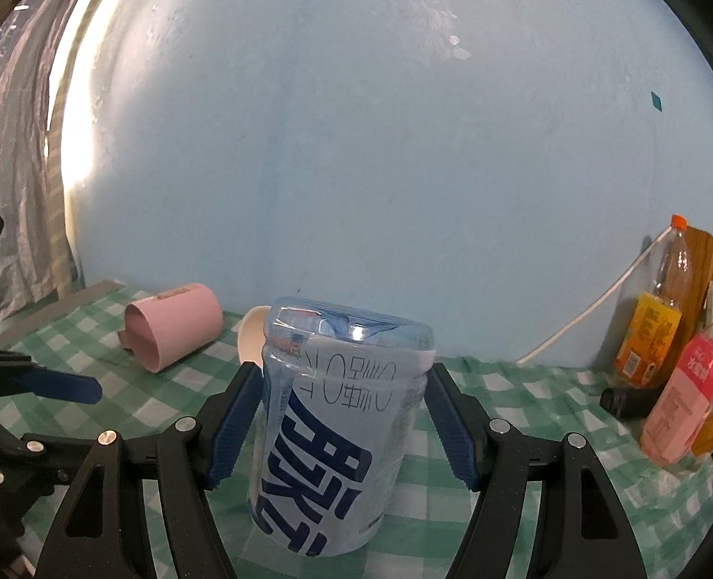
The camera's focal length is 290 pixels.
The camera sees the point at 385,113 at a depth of 0.287 m.
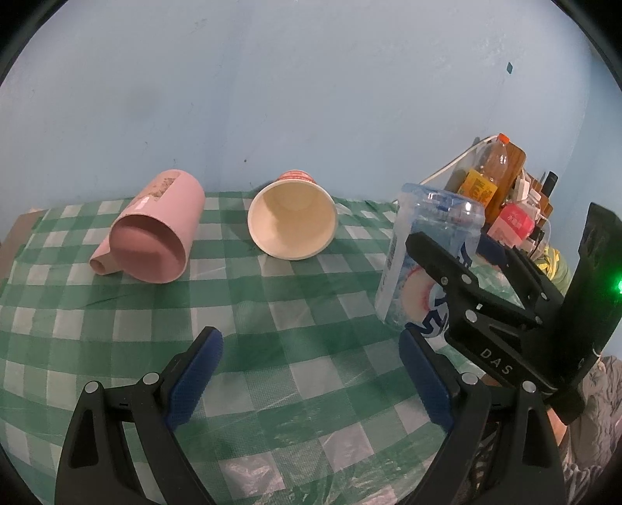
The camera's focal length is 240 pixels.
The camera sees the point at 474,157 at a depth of 0.463 m.
